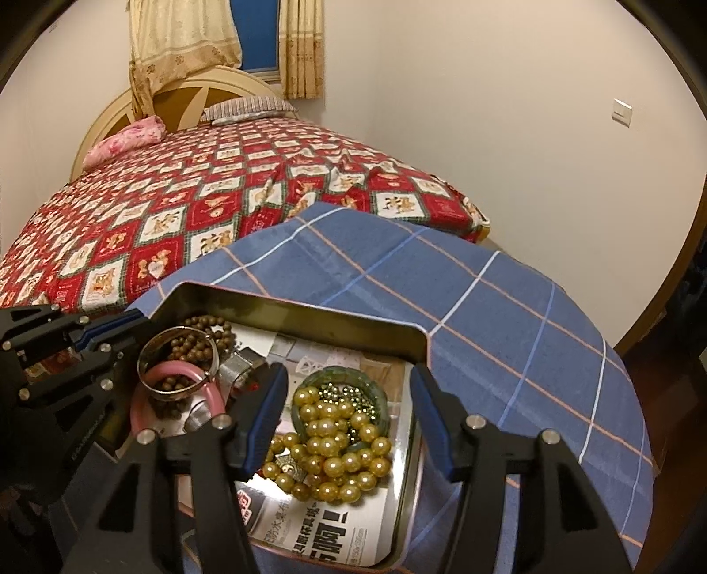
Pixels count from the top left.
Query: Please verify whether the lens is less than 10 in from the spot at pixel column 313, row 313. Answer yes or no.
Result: yes
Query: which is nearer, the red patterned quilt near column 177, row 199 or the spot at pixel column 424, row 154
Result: red patterned quilt near column 177, row 199
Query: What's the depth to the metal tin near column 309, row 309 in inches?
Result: 7.3
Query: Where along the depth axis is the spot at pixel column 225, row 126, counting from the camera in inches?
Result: 51.1
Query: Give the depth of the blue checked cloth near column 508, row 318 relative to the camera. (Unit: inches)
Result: 9.4
